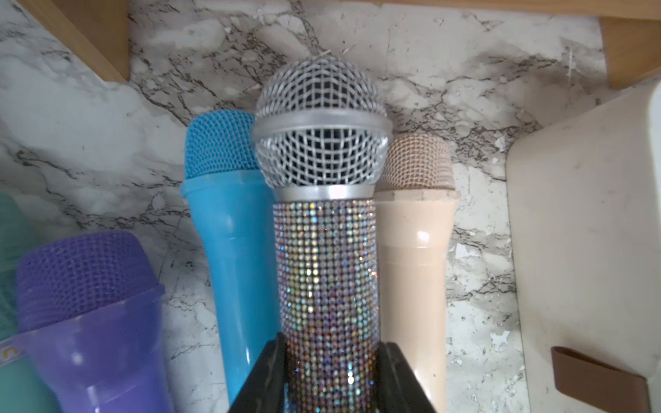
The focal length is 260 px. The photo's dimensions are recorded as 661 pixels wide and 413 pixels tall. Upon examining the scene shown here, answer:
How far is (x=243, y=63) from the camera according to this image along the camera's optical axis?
162 mm

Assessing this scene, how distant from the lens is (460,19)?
7.57 inches

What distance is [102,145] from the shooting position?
0.472ft

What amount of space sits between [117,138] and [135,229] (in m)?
0.05

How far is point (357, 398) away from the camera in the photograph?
7.9 cm

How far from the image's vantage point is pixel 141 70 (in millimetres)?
151

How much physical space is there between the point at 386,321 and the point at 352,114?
0.330ft

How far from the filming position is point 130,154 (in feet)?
0.48

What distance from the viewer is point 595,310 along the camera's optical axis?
13.8 cm

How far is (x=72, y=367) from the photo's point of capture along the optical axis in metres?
0.10

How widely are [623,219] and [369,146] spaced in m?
0.14

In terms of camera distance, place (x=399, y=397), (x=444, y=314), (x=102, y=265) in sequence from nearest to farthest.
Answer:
(x=399, y=397) → (x=102, y=265) → (x=444, y=314)

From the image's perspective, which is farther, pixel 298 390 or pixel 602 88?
pixel 602 88

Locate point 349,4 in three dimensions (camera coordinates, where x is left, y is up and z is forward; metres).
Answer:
(-0.013, 0.130, 0.178)

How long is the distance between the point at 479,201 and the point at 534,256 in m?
0.05

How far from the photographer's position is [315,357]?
7.8 centimetres

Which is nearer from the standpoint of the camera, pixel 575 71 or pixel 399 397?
pixel 399 397

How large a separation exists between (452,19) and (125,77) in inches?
8.64

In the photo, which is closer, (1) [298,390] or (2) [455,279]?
(1) [298,390]

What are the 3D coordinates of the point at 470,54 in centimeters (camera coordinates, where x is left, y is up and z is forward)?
(-10.3, 10.4, 19.1)

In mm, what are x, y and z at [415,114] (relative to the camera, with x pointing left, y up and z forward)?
(-59, 59, 179)

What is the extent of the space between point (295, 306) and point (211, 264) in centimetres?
5.9

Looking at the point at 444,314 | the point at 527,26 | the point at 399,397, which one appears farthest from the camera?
the point at 527,26
